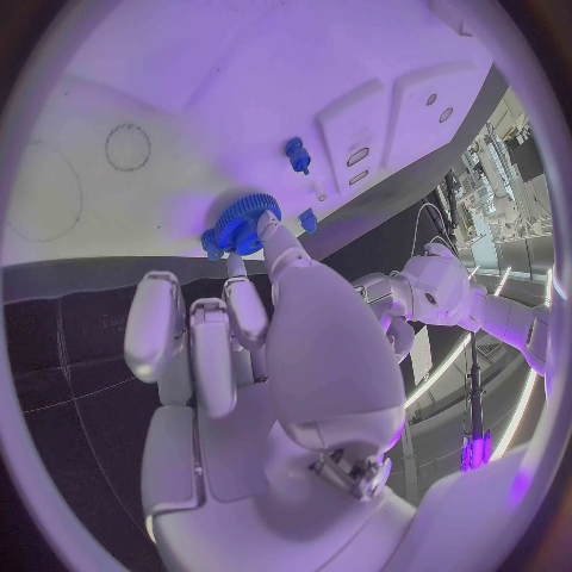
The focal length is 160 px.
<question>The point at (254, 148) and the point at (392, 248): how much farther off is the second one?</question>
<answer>around 18.0 inches</answer>
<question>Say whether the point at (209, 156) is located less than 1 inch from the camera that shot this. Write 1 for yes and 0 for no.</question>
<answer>0</answer>
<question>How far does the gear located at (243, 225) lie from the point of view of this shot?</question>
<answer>around 5.0 inches</answer>
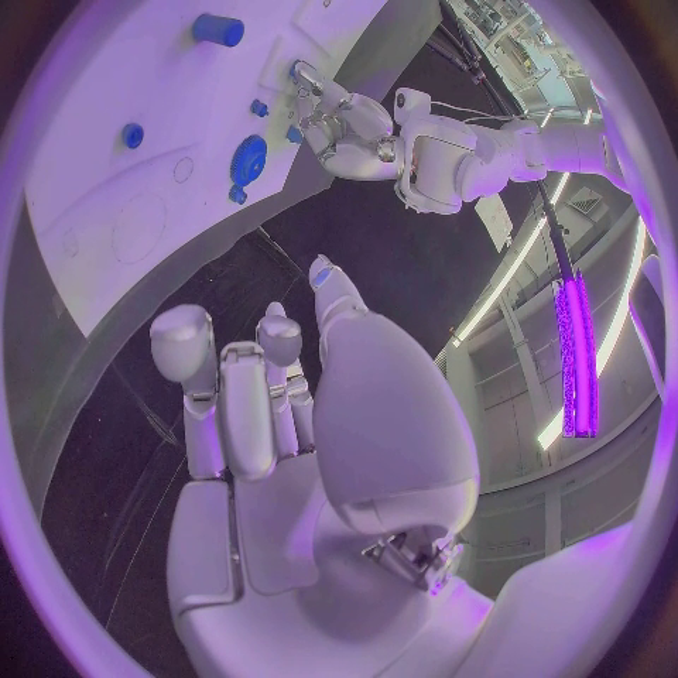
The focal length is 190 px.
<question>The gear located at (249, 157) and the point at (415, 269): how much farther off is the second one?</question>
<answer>around 30.4 inches</answer>
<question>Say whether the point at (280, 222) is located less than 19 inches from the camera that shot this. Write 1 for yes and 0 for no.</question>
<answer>0</answer>
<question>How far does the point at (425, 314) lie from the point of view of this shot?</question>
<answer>around 40.4 inches</answer>
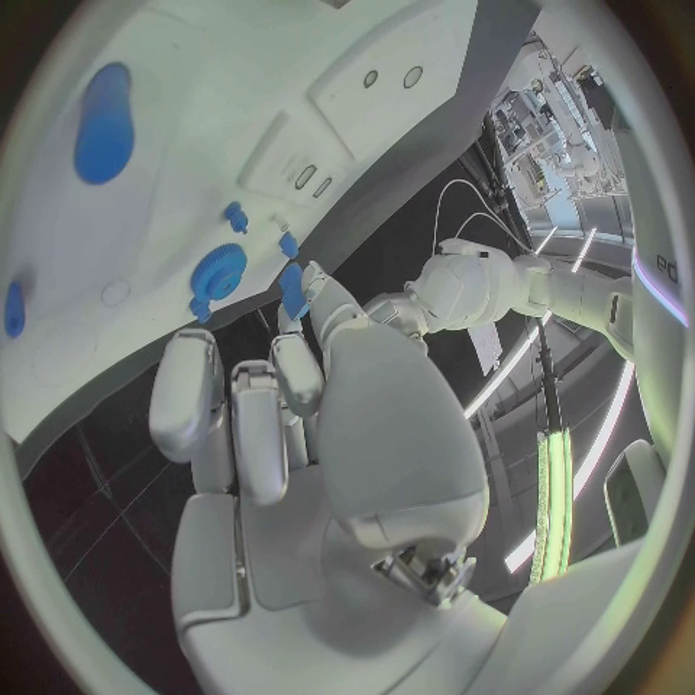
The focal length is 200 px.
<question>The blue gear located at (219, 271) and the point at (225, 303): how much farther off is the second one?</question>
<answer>around 3.7 inches</answer>
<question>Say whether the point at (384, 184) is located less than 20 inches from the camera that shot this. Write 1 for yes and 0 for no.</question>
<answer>1</answer>
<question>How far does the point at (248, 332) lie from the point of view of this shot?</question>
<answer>around 31.6 inches</answer>
